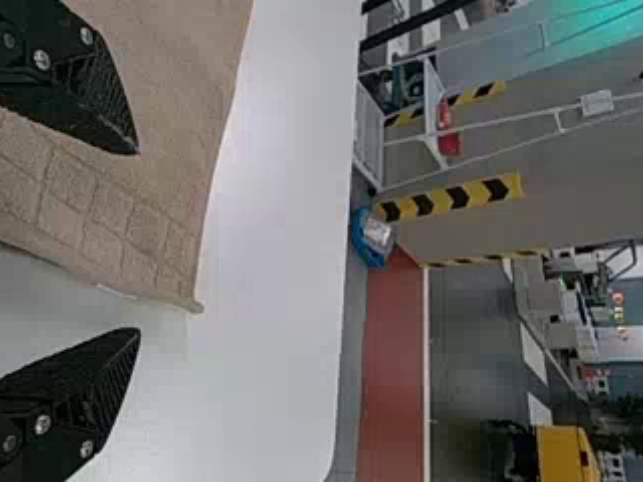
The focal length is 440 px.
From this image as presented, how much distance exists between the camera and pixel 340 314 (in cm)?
49.1

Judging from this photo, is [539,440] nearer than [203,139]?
No

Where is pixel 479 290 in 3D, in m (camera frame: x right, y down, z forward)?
(1.611, 0.504, 4.546)

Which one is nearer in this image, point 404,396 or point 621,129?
point 621,129

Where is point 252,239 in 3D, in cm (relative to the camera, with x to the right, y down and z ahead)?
(-6.3, -0.1, 38.9)

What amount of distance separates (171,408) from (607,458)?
14.58m

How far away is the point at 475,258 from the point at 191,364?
9.084 feet

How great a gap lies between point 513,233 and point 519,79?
2.764ft

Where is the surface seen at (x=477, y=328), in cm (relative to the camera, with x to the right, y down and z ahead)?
(149.0, 84.0, 425.8)

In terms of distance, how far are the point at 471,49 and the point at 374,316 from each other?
156.7 centimetres

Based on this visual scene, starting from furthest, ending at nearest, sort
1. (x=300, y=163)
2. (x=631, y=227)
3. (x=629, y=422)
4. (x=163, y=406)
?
(x=629, y=422)
(x=631, y=227)
(x=300, y=163)
(x=163, y=406)

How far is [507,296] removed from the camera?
18.778 feet

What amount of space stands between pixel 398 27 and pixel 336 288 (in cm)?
223.2

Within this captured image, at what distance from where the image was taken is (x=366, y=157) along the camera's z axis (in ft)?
8.00

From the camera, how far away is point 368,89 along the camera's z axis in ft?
9.94

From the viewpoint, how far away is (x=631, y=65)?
2.06m

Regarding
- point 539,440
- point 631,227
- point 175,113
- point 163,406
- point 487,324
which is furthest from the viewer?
point 487,324

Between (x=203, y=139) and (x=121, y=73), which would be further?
(x=203, y=139)

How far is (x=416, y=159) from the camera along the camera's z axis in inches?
98.71

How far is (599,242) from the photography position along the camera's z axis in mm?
2503

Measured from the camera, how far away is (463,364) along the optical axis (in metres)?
3.69

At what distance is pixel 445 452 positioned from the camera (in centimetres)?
300.2

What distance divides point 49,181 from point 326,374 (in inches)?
12.44
